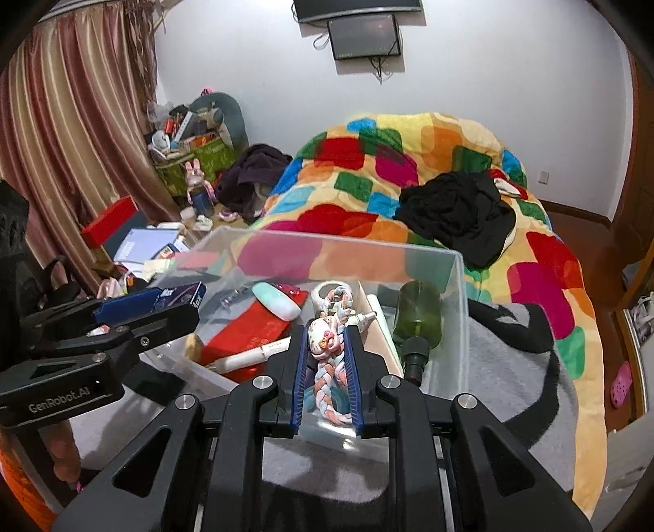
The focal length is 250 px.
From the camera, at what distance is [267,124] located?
1.552 metres

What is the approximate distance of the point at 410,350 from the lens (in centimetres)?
17.1

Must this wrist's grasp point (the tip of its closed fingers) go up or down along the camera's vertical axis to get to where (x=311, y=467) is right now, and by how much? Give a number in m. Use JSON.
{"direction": "down", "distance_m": 0.097}

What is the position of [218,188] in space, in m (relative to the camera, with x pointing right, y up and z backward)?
(-0.416, 0.333, -0.920)

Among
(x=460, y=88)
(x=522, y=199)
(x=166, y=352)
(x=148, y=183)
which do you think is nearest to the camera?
(x=166, y=352)

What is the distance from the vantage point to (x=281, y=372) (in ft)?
0.277

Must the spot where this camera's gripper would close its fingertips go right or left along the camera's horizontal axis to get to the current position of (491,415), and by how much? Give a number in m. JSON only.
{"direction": "right", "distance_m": 0.052}

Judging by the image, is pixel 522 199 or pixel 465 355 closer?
pixel 465 355

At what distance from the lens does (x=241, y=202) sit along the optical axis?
3.179ft

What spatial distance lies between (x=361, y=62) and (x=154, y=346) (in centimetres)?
167.1

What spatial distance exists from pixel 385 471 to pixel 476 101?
1.741m

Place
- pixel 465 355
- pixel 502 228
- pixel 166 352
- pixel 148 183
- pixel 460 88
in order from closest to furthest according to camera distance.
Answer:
pixel 465 355
pixel 166 352
pixel 502 228
pixel 460 88
pixel 148 183

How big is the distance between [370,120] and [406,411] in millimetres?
882

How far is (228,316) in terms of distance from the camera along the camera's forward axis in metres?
0.263

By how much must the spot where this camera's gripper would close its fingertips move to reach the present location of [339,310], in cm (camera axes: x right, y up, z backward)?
(0.9, 1.4, -1.6)

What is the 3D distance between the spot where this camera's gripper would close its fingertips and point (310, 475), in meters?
0.101

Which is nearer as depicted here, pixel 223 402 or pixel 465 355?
pixel 223 402

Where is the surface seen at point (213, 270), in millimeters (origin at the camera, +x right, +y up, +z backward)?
(-123, 1, -269)

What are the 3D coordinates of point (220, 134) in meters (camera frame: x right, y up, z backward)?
(-0.720, 0.974, -1.504)

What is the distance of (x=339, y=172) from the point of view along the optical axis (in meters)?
0.673

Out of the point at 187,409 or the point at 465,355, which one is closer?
the point at 187,409

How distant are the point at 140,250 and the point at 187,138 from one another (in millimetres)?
1124

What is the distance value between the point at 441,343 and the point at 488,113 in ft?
5.451

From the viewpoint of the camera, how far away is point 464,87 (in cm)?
102.6

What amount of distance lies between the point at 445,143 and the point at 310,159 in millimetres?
431

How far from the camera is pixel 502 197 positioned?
543mm

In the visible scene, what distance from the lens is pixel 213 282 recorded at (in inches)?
10.68
